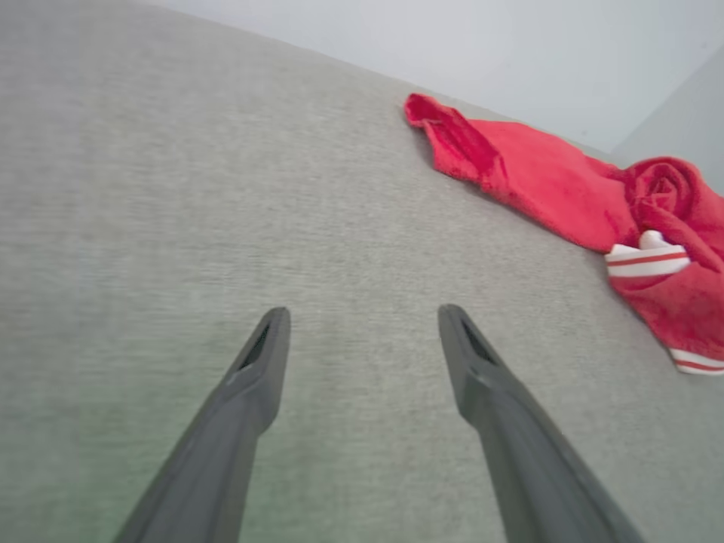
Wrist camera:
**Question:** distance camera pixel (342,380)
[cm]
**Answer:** 15.7 cm

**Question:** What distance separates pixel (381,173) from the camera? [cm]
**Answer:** 23.8 cm

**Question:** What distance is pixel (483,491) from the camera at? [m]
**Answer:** 0.159 m

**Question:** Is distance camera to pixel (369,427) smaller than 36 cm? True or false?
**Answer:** true

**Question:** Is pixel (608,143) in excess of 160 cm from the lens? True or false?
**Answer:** false

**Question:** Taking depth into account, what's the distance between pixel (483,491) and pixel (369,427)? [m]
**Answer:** 0.058 m

